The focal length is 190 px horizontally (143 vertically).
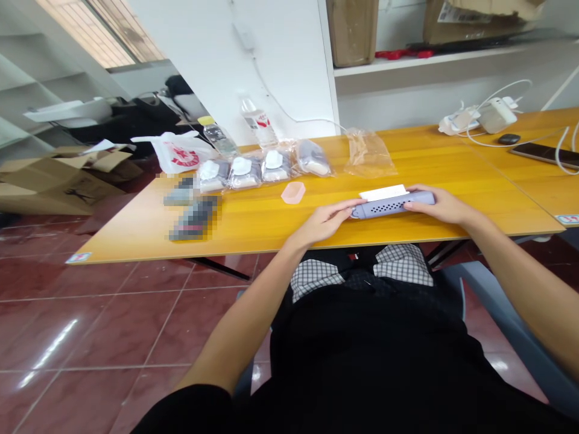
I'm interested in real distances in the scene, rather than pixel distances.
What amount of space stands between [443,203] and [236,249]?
428 mm

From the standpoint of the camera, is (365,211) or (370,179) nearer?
(365,211)

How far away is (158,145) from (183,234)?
43.4 cm

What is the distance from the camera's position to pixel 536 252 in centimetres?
84.4

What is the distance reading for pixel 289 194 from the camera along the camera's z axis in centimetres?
47.8

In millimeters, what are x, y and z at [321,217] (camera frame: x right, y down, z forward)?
(59, 1, 340)

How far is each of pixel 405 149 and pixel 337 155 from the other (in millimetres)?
235

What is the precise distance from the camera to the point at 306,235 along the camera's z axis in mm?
337

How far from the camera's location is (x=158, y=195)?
2.191 feet

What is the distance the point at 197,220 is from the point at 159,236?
0.284 feet

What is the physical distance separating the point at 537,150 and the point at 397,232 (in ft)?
2.143

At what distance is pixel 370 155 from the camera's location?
489mm

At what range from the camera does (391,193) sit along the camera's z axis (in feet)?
1.102

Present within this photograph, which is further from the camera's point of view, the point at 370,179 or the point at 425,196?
the point at 370,179

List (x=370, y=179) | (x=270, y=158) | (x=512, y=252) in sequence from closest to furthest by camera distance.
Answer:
(x=512, y=252)
(x=370, y=179)
(x=270, y=158)

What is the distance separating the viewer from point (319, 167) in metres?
0.497

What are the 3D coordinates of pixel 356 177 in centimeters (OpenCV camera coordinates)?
(18.0, -14.0, 48.8)

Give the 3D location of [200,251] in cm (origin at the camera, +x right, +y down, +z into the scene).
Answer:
(-18.1, 9.9, 47.0)

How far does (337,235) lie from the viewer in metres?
0.383

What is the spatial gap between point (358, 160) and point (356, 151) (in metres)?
0.100

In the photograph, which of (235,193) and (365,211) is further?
(235,193)

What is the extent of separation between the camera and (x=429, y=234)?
32.1cm

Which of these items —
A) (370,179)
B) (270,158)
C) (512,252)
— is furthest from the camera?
(270,158)
